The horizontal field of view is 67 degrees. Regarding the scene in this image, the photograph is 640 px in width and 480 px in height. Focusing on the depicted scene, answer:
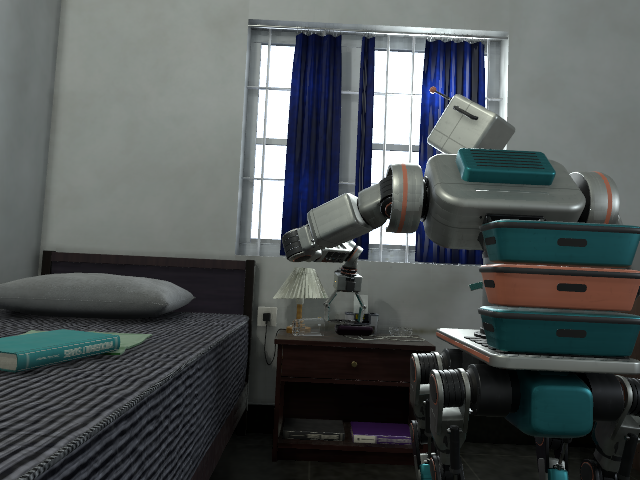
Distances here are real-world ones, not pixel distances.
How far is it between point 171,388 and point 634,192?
7.186 feet

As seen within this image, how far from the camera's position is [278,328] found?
2.12 metres

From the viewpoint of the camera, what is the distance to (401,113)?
7.625 ft

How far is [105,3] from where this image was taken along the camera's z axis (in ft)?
7.26

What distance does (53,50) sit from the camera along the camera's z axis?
2167mm

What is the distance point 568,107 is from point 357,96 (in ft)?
3.16

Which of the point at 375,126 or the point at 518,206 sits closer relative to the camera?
the point at 518,206

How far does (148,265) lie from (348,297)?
88.0cm

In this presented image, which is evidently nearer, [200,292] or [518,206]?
[518,206]

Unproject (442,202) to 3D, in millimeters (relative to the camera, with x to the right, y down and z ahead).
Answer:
(321, -98, 1265)

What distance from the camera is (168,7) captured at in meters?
2.22

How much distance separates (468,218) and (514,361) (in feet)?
1.43

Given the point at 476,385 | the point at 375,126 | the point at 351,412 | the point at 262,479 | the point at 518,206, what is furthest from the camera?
the point at 375,126

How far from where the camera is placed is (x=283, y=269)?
2140mm

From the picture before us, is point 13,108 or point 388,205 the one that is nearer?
point 388,205

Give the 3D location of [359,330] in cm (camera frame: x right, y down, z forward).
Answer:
(15.8, 36.2, 193.0)

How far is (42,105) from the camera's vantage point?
2.10 meters

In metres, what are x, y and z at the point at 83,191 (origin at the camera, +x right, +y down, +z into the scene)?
(-1.056, -0.216, 2.154)

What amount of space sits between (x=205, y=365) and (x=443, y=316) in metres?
1.28

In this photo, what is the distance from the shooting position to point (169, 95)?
7.179ft

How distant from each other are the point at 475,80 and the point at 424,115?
286 millimetres

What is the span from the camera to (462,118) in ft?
4.80

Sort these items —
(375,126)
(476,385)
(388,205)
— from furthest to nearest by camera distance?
(375,126) > (388,205) > (476,385)
